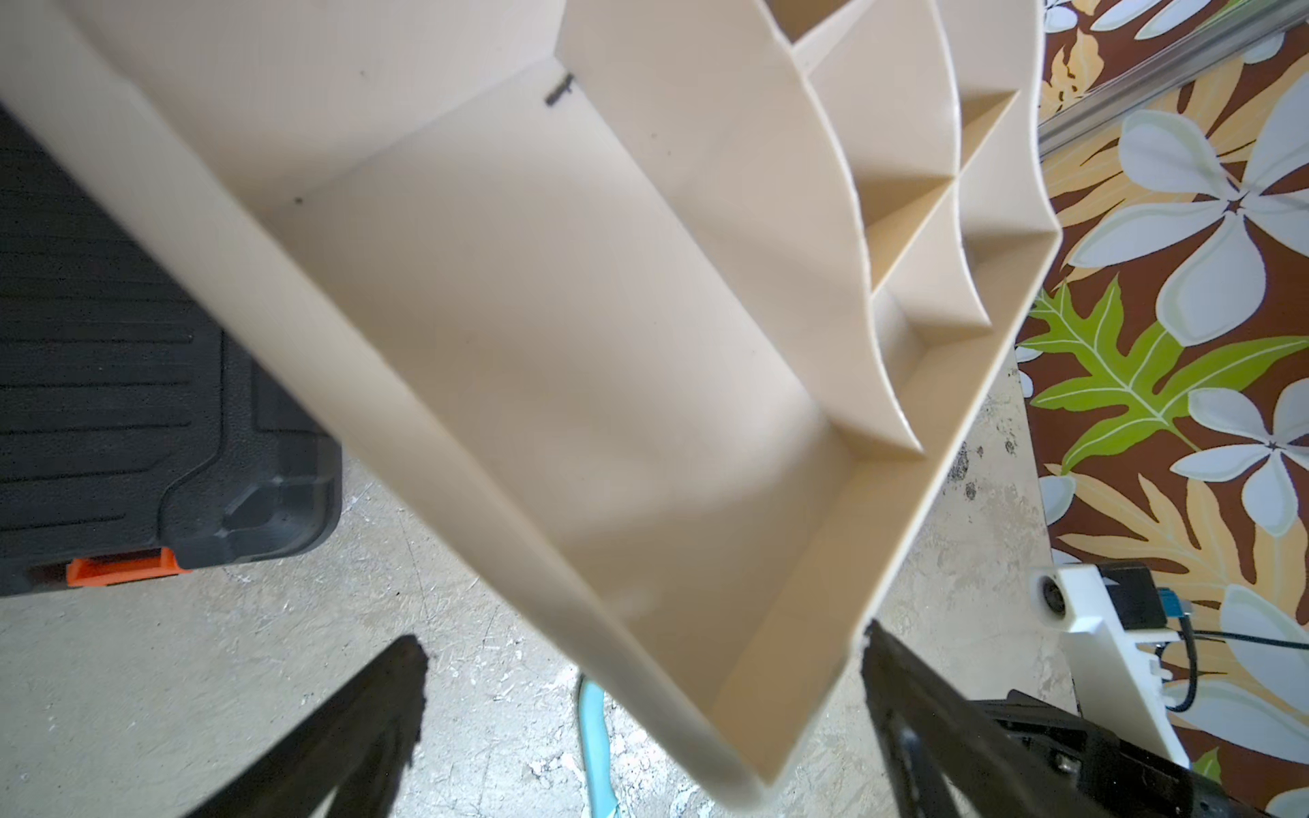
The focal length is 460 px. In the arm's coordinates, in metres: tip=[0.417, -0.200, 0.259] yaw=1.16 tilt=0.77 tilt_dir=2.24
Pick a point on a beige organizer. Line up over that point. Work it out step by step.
Beige organizer: at (648, 313)
Where the gripper would land: (650, 660)
Error right in the picture ≈ 0.004 m
Error up in the picture ≈ 0.075 m
Picture right, in the arm's axes = (cos(yaw), sin(yaw)) = (cos(1.16), sin(1.16)) = (0.399, 0.917)
Picture up, in the arm's axes = (-sin(yaw), cos(yaw)) = (-0.917, 0.399)
Move = error right × picture right + error up × picture up = 0.004 × (0.399, 0.917) + 0.075 × (-0.917, 0.399) = (-0.067, 0.034) m
New position = tip + move = (0.417, -0.200) + (-0.067, 0.034) = (0.350, -0.166) m
Length of the move = √((-0.067)² + 0.034²) = 0.075 m
Lined up before moving (within 0.02 m)? 0.075 ≥ 0.02, so no
